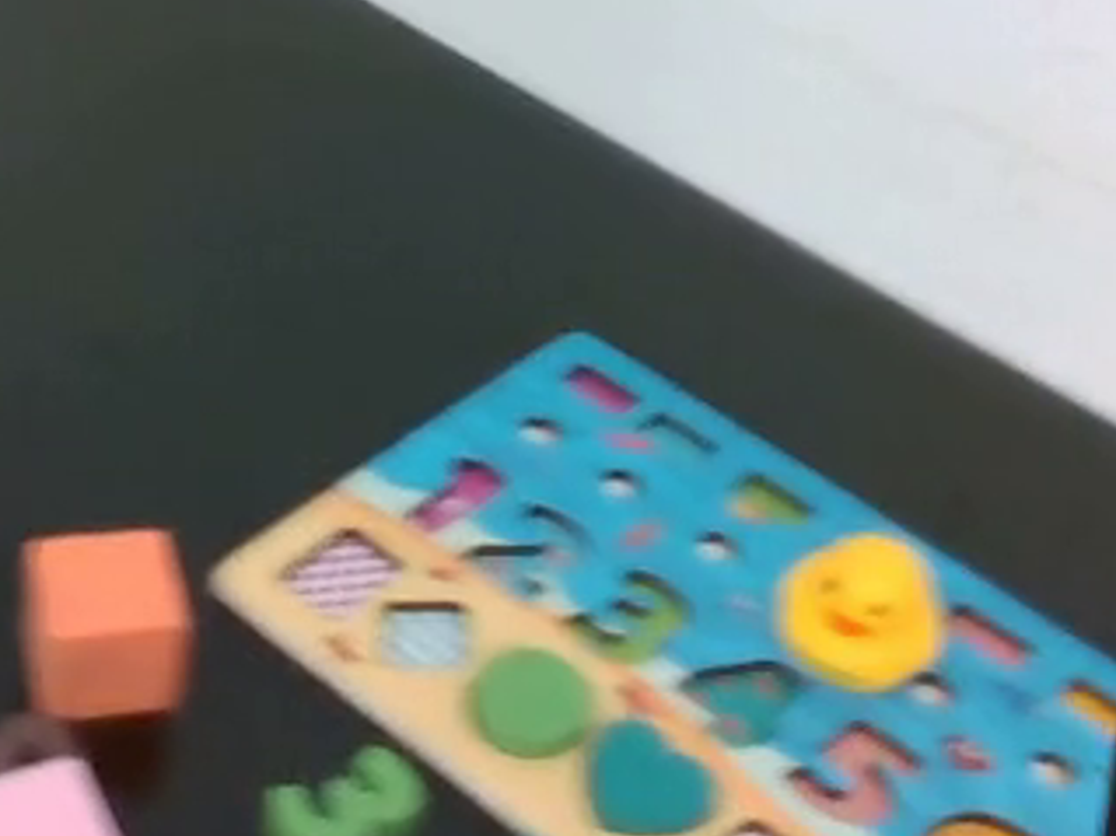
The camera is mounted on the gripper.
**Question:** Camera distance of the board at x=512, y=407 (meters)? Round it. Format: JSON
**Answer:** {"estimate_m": 0.71}

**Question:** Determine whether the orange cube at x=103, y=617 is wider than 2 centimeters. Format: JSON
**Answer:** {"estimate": true}

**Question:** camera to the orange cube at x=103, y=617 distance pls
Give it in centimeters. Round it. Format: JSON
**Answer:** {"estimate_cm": 57}

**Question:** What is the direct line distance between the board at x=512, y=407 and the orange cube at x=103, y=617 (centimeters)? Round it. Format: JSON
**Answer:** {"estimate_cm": 19}

